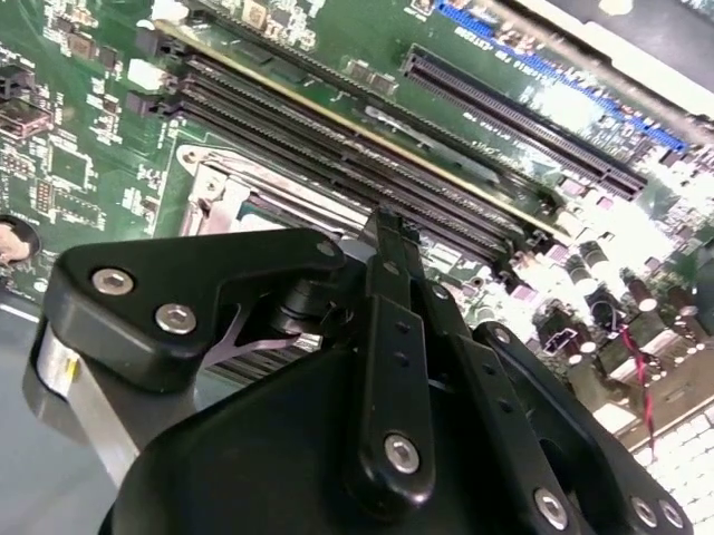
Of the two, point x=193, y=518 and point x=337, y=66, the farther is point x=337, y=66.
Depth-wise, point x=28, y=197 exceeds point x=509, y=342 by 73mm.
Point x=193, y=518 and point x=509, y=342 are 89mm apart.
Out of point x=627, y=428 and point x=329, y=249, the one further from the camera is point x=627, y=428.
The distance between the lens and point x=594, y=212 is 163mm.
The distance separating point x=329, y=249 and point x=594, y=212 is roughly 108mm.
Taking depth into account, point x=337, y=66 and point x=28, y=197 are 147mm apart.
